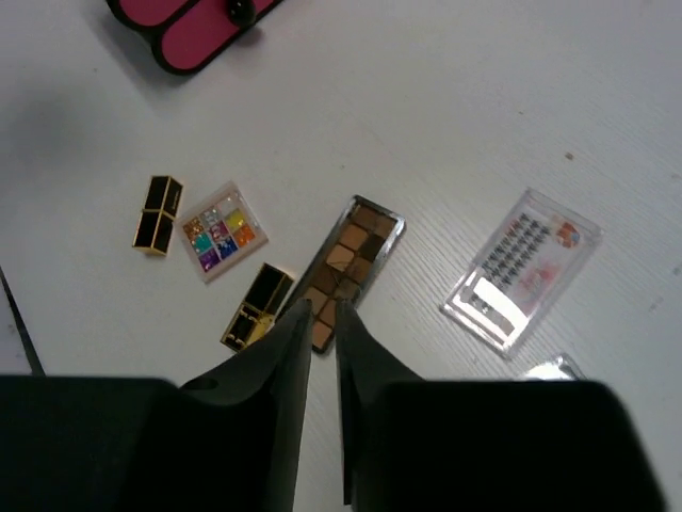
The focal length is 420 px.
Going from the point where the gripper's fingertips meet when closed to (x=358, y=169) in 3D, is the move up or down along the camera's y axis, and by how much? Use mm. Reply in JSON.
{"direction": "up", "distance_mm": 100}

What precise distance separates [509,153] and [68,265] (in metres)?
0.438

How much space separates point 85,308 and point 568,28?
517mm

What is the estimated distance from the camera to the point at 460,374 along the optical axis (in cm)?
30.6

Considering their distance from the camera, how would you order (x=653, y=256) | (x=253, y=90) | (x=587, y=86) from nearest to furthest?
1. (x=653, y=256)
2. (x=587, y=86)
3. (x=253, y=90)

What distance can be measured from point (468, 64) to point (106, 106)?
401 millimetres

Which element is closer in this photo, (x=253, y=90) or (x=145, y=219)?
(x=145, y=219)

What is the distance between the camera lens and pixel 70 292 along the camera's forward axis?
414 millimetres

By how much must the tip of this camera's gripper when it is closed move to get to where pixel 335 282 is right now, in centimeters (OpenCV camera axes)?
(0.1, 0.0, 19.5)

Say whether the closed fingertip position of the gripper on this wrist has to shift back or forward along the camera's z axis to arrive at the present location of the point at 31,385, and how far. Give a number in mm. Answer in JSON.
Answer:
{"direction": "back", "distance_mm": 116}

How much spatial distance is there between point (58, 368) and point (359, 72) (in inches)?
15.98

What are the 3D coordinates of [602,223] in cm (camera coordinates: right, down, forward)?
(19.7, -2.9, 31.2)

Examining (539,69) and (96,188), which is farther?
(96,188)

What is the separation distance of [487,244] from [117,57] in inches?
18.92

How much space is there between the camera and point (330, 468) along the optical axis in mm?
309

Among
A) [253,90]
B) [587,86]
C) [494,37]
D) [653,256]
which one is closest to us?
[653,256]

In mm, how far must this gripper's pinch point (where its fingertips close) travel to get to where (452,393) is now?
115

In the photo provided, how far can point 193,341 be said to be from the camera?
366mm

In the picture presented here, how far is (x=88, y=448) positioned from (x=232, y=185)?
383mm

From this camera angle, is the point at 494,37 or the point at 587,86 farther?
the point at 494,37

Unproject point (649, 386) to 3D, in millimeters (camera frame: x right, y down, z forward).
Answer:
(205, 83, 275)

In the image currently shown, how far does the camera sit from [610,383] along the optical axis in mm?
282

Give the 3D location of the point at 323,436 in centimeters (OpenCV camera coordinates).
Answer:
(-1.4, 13.3, 31.7)

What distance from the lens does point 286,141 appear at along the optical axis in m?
0.402

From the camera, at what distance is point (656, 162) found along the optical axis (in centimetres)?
31.5

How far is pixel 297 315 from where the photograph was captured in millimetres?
147

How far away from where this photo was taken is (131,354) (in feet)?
1.238
